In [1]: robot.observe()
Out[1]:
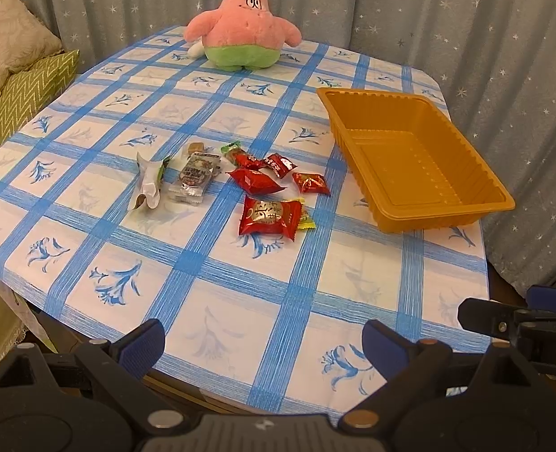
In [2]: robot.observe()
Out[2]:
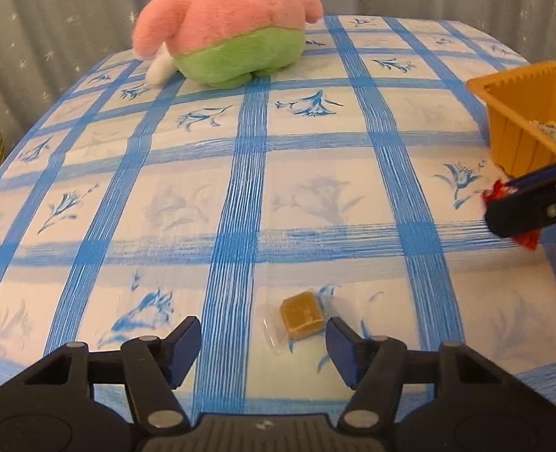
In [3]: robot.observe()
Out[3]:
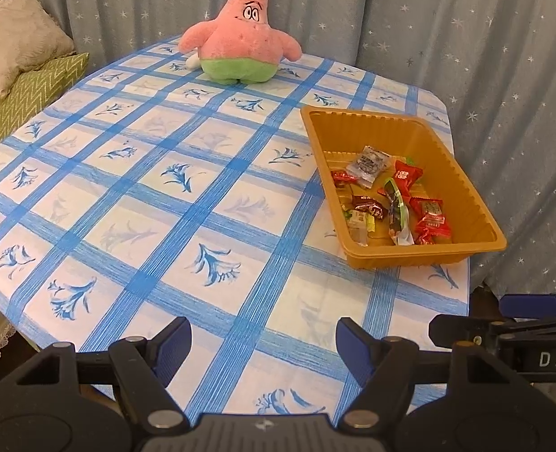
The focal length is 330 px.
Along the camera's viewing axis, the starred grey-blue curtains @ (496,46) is 67 cm out.
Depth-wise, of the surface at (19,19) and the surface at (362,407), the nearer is the surface at (362,407).
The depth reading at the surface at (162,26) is 95 cm.
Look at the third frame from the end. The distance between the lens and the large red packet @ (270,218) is 36 cm.
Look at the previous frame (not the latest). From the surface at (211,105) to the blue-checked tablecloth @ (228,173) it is 12 cm.
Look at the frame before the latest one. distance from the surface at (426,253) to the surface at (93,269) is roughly 23 cm
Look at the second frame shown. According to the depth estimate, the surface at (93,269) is 22 cm from the camera.
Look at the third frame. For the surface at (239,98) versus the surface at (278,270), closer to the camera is the surface at (278,270).
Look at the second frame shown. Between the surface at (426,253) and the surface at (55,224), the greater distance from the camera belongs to the surface at (55,224).
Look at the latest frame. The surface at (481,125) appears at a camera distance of 85 cm.
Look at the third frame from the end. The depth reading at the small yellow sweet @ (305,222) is 39 cm.
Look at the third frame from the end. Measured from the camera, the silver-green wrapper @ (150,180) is 39 cm away.
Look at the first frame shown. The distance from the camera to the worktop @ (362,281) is 35 cm.
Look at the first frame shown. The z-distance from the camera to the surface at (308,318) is 31 cm.
